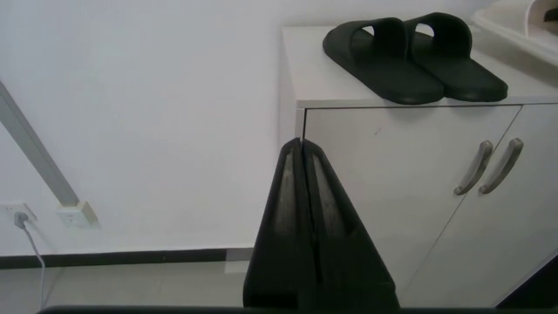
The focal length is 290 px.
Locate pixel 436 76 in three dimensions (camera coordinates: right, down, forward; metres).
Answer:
(0.199, -0.105, 0.341)

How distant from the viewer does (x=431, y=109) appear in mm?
339

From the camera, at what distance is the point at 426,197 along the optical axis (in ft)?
1.47

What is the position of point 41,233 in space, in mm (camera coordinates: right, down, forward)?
(-752, 232, 899)

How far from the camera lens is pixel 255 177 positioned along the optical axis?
79.8cm

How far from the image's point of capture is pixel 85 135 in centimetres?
68.9

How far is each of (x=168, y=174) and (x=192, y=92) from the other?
25.8 cm

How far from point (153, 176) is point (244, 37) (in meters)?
0.45

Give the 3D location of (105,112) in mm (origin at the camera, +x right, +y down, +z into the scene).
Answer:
(-399, -116, 657)

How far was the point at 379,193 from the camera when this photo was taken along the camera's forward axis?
1.411 feet

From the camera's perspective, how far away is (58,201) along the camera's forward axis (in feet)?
2.64

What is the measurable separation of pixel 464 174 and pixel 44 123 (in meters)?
0.88

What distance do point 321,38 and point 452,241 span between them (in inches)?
17.94

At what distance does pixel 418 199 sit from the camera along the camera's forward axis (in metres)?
0.45

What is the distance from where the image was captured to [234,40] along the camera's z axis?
0.58 m

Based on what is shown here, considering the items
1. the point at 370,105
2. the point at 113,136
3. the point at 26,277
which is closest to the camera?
the point at 370,105

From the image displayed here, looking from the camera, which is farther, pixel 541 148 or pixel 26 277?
pixel 26 277

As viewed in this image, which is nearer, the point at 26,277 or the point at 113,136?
the point at 113,136

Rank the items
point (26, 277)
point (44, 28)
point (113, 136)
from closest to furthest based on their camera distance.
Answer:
1. point (44, 28)
2. point (113, 136)
3. point (26, 277)

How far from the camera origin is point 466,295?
69.4cm

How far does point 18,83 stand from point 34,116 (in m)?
0.08

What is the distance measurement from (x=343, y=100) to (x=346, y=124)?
32 millimetres

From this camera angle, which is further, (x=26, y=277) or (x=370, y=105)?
(x=26, y=277)
